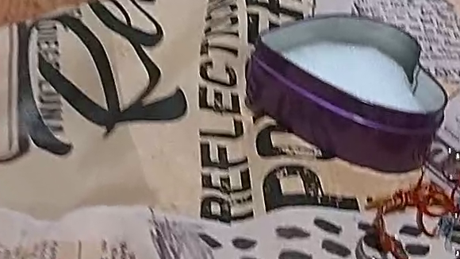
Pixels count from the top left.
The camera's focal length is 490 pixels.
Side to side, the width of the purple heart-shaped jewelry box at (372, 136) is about 9.8 cm.
